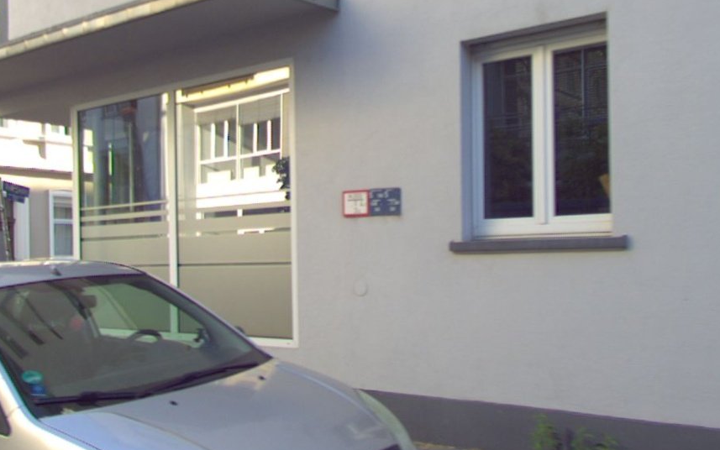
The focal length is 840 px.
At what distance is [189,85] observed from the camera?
7.74 m

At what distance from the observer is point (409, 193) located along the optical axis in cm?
628

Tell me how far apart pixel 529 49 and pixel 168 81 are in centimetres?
353

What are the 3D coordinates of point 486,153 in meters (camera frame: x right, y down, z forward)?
(0.91, -0.50, 6.19)

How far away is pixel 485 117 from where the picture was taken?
621 cm

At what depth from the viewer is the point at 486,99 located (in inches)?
245

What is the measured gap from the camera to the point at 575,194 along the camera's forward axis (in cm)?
831

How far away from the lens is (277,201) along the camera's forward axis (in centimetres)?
719

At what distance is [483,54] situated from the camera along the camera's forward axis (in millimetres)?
6219

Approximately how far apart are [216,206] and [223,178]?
30 centimetres

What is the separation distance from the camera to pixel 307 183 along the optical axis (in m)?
6.84

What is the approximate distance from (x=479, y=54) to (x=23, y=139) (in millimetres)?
19952

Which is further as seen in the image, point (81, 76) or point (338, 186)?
point (81, 76)

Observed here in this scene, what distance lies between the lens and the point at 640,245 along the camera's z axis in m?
5.31

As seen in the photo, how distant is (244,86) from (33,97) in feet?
7.93

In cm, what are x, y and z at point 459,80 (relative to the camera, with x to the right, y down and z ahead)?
(71, -100, 608)

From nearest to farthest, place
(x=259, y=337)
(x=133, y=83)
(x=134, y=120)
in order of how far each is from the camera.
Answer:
1. (x=259, y=337)
2. (x=133, y=83)
3. (x=134, y=120)

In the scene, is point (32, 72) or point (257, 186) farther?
point (32, 72)

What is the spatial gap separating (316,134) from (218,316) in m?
2.82

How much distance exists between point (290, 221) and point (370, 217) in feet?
2.95

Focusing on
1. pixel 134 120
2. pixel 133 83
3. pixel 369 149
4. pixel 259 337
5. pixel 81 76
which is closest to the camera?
pixel 259 337

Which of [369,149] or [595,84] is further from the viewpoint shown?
[595,84]

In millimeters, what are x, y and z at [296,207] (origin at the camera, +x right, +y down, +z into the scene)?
(-525, -134, 6916)
